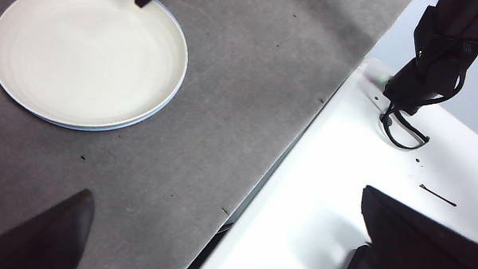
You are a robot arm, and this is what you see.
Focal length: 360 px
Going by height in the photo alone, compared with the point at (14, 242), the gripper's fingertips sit higher.
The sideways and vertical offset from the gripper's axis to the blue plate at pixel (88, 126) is 5.9 inches to the left and 3.1 inches down.
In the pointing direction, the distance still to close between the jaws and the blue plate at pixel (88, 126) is 9.6 inches.
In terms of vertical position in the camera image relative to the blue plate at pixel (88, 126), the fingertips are further down.
